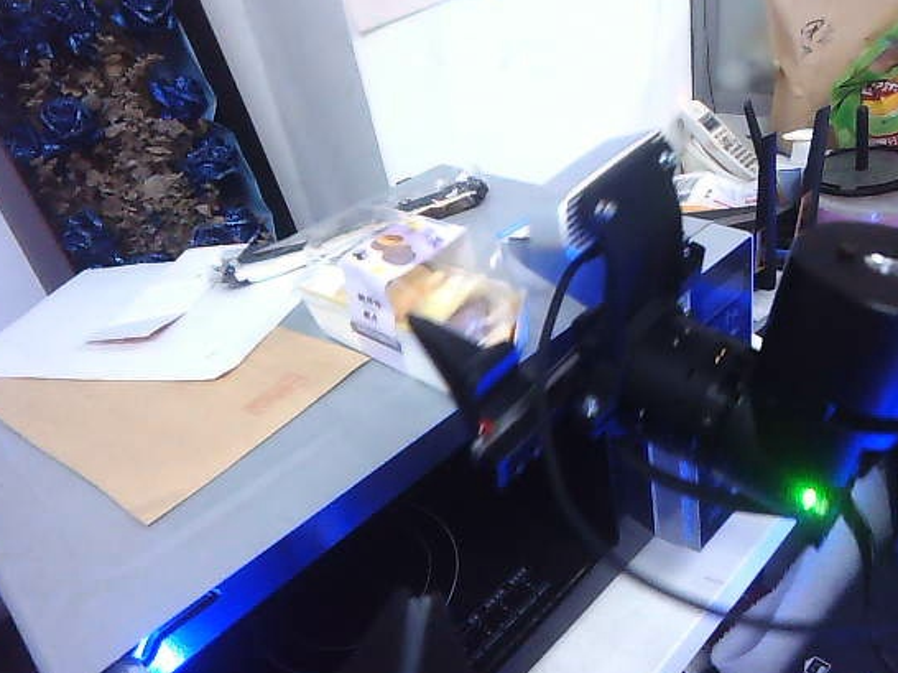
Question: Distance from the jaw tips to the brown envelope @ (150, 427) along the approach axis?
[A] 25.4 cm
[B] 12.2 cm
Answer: [A]

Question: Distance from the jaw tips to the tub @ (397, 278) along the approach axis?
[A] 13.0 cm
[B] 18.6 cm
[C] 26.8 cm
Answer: [C]

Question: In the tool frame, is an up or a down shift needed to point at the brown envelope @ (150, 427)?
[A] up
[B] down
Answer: [B]

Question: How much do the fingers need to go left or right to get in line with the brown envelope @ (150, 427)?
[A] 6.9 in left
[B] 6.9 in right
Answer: [A]

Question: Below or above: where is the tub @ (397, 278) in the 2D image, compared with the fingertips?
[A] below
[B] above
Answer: [B]

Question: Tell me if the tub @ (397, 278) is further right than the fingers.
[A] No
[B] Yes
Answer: [A]

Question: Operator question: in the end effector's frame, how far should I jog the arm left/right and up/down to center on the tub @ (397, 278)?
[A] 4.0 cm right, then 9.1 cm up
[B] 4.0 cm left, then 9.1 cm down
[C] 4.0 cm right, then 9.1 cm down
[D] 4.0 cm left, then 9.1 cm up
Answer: [B]

